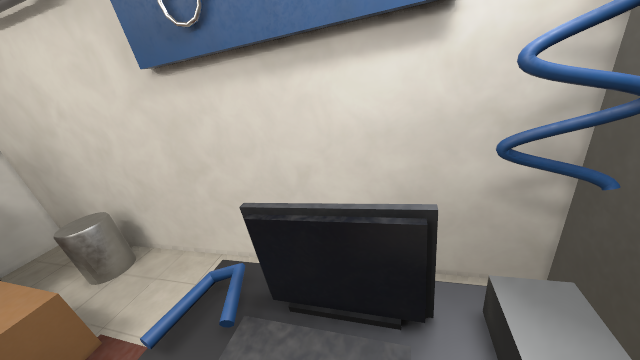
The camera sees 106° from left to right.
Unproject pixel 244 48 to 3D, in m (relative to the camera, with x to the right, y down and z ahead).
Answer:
(-0.478, -0.832, 1.540)

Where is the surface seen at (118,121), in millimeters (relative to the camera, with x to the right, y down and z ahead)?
(-1766, -513, 2133)

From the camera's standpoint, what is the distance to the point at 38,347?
1526mm

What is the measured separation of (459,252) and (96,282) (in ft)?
11.128

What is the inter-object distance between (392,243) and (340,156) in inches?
40.28

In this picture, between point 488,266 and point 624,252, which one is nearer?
point 624,252

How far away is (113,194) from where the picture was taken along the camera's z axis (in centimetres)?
264.6

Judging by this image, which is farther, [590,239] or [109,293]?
[109,293]

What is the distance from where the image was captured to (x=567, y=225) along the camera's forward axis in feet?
4.451

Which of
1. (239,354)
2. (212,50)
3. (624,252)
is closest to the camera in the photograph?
(239,354)

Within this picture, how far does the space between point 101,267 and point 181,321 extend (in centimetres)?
210.6

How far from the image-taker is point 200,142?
198.2cm

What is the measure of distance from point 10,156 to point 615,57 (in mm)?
5313

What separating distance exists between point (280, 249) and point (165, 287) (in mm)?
2049

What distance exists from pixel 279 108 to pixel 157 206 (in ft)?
5.982

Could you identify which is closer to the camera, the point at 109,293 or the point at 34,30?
the point at 34,30

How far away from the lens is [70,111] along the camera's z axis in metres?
2.246

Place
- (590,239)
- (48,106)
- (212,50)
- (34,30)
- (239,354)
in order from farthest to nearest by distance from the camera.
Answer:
(48,106) → (34,30) → (212,50) → (590,239) → (239,354)

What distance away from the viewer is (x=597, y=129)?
1.132 meters

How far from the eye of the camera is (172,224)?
259.3 centimetres

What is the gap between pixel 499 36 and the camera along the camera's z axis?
117.3 centimetres

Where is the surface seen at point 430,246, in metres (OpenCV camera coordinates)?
(0.335, 0.201, 0.737)

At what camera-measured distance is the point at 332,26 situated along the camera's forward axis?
1350 millimetres
